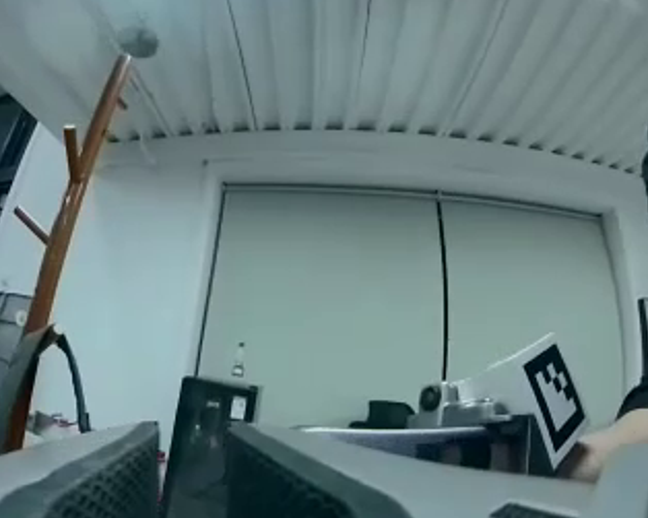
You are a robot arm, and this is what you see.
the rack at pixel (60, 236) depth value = 1.1 ft
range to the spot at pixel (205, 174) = 7.6 ft
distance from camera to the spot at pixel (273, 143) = 7.8 ft
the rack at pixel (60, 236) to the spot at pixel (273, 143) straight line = 7.2 ft
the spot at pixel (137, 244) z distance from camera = 6.8 ft
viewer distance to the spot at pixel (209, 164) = 7.6 ft
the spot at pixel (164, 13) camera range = 4.4 ft
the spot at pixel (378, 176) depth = 8.2 ft
